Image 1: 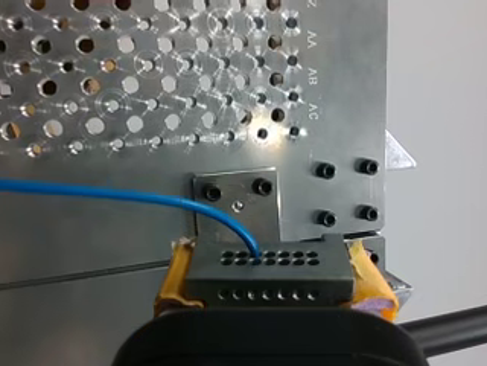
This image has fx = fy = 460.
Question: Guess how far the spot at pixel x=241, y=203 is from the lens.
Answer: Depth: 0.265 metres.

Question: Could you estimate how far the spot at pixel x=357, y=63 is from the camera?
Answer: The spot at pixel x=357, y=63 sits about 0.274 metres away.

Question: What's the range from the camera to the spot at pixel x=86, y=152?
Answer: I'd estimate 0.243 metres.

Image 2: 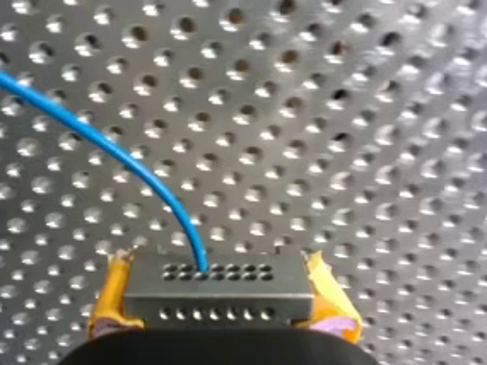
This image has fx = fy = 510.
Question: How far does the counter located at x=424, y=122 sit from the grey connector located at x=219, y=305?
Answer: Estimated: 0.156 metres.

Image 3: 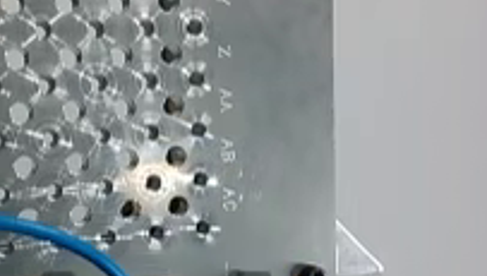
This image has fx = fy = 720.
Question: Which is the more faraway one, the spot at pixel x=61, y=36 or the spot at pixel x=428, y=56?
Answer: It would be the spot at pixel x=428, y=56.

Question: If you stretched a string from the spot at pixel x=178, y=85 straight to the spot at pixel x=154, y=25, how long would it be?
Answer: roughly 0.025 metres

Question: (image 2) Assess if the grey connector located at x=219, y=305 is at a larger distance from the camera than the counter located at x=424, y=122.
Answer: No

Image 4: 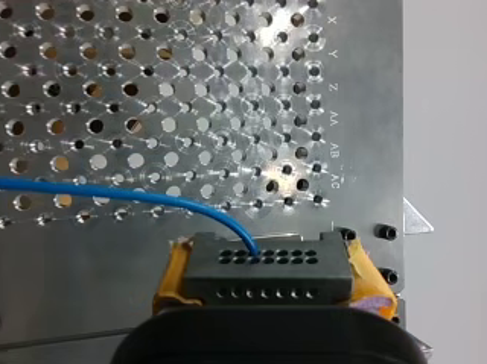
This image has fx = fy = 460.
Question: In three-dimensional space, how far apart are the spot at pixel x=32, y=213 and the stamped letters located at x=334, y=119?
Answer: That's roughly 0.184 metres.

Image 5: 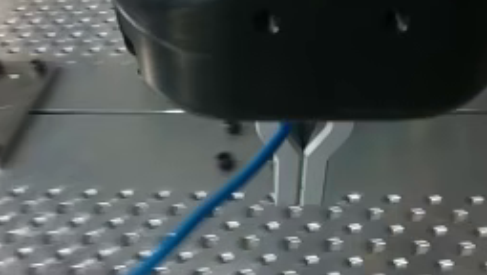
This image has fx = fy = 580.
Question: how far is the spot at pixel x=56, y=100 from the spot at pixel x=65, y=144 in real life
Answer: Estimated: 0.046 metres.

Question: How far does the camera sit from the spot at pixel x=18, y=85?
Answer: I'd say 0.389 metres.

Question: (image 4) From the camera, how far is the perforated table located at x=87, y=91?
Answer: The perforated table located at x=87, y=91 sits about 0.257 metres away.

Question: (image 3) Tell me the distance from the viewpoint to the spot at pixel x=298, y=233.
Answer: It's roughly 0.310 metres from the lens.

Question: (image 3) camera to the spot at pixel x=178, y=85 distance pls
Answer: About 0.287 metres from the camera.

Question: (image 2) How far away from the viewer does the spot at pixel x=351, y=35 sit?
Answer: That's 0.212 metres.

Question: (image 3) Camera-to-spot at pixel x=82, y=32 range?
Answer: It's 0.271 metres away.

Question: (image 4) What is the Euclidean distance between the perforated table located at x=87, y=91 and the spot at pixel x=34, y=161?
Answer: Roughly 0.047 metres in a straight line.

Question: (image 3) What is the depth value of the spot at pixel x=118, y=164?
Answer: About 0.280 metres from the camera.

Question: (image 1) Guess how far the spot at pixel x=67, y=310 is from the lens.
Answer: I'd estimate 0.253 metres.

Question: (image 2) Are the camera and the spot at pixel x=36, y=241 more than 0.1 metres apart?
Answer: Yes

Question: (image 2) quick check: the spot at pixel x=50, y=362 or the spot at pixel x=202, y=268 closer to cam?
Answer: It looks like the spot at pixel x=202, y=268 is nearer.

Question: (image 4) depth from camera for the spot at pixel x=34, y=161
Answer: Maybe 0.252 metres.

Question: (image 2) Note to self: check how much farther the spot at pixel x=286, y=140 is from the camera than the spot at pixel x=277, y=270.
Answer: 0.114 metres farther.

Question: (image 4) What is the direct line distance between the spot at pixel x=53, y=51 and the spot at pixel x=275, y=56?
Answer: Roughly 0.124 metres in a straight line.

